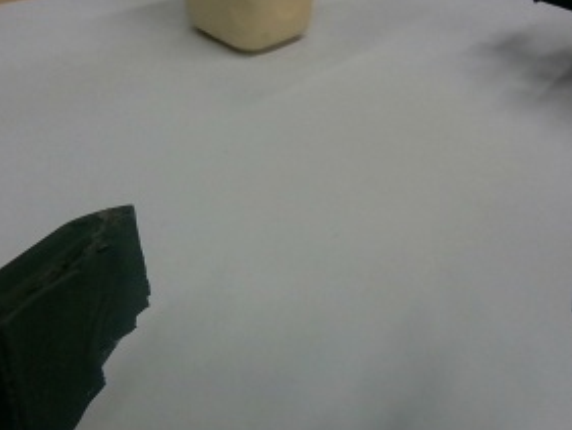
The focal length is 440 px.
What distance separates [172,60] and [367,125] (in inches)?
6.00

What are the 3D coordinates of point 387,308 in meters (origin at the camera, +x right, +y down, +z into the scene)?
(0.044, 0.040, 0.188)

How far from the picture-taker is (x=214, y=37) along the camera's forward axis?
1.175 feet

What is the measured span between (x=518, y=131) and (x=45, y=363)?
0.312 m

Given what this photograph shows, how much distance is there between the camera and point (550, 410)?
0.160 meters

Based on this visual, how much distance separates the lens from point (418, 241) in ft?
0.710

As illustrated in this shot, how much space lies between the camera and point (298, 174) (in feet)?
0.808

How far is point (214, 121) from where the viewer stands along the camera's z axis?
0.277m

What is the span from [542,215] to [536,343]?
0.087 m

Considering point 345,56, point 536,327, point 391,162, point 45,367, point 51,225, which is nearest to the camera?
point 45,367

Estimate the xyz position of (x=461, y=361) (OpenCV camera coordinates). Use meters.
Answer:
(0.070, 0.059, 0.172)

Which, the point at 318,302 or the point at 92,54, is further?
the point at 92,54

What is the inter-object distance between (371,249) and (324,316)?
0.045 meters

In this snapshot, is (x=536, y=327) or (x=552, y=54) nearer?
(x=536, y=327)

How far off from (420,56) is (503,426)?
302 mm

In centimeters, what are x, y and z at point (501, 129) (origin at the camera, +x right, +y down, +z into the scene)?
(15.0, -6.0, 29.6)

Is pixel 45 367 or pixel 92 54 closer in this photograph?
pixel 45 367

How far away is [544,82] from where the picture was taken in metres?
0.351

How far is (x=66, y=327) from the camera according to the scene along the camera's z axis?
0.221 feet

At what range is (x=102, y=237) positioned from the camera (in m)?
0.077

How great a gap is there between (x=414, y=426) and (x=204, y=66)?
27.1 cm

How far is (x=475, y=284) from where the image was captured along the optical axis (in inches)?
7.85

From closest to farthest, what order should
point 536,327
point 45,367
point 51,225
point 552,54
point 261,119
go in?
point 45,367
point 536,327
point 51,225
point 261,119
point 552,54
